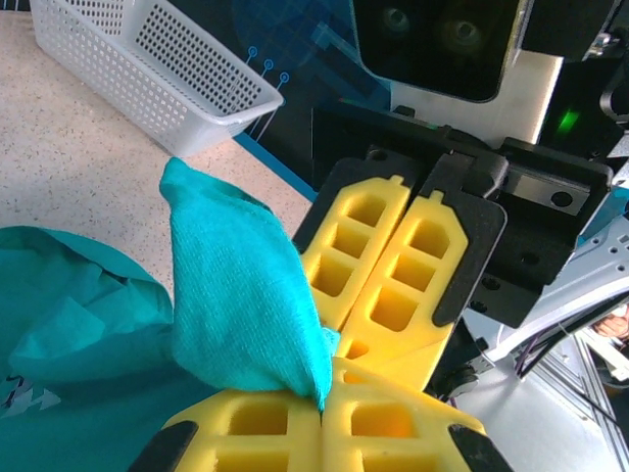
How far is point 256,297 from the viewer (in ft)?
0.233

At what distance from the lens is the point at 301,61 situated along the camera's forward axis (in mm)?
688

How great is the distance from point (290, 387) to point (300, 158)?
718 mm

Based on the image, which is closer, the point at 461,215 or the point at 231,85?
the point at 461,215

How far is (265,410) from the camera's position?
71 millimetres

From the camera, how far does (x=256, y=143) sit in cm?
76.9

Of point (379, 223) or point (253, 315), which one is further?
point (379, 223)

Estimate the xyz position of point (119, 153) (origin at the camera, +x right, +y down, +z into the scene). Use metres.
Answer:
(-0.260, -0.110, 0.530)

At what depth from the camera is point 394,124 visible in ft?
0.443

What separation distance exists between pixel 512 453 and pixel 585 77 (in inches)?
22.57

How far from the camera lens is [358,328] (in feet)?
0.342

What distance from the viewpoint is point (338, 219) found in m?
0.117

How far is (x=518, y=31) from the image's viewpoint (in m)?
0.094

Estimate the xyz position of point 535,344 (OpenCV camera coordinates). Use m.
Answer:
(0.399, 0.196, 0.710)

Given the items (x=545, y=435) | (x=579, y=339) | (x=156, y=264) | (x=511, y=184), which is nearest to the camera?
(x=511, y=184)

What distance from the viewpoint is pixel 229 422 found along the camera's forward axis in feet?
0.217

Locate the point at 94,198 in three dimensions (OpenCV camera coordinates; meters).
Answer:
(-0.254, -0.043, 0.456)

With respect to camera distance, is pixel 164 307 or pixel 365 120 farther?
pixel 164 307

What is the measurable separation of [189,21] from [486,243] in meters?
0.765

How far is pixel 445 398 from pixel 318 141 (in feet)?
1.295

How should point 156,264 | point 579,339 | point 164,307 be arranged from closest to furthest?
point 164,307
point 156,264
point 579,339

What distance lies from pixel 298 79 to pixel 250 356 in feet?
2.301

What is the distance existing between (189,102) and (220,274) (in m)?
0.489
